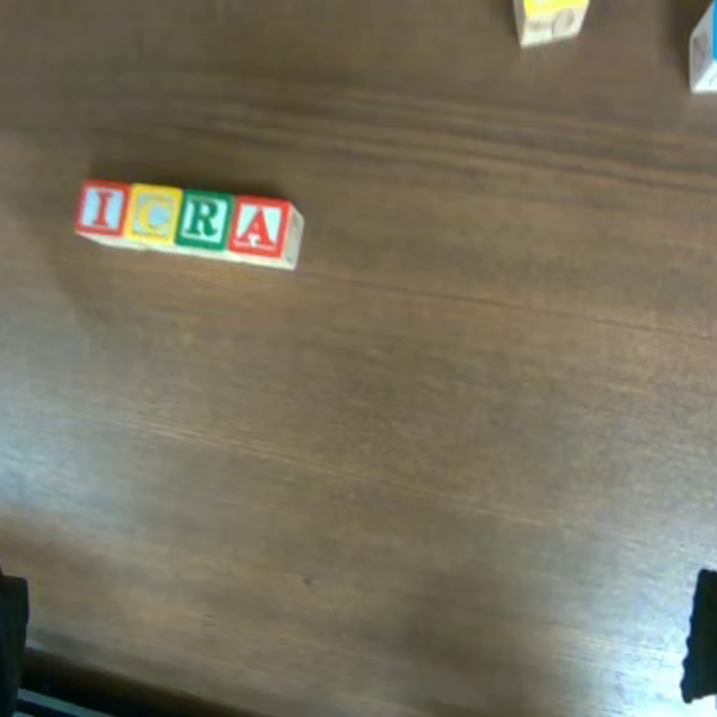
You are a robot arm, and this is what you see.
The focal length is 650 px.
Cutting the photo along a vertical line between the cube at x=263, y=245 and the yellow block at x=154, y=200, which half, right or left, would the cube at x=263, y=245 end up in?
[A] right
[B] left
[A] right
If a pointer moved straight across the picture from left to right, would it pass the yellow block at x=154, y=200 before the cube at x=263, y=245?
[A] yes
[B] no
[A] yes
